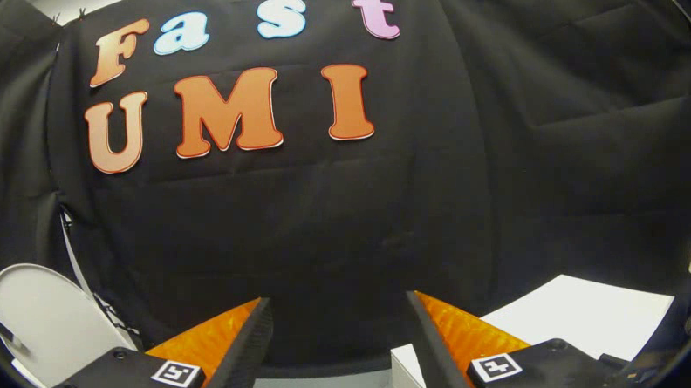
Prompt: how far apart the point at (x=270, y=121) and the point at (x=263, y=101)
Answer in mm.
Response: 92 mm

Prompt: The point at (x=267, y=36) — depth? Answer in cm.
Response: 90 cm

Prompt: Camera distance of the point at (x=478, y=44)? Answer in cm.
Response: 91 cm

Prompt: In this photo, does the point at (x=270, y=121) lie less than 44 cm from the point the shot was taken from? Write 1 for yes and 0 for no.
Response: 0

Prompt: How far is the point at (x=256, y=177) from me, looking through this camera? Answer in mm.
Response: 954 mm

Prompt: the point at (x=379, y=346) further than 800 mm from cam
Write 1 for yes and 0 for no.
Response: 1

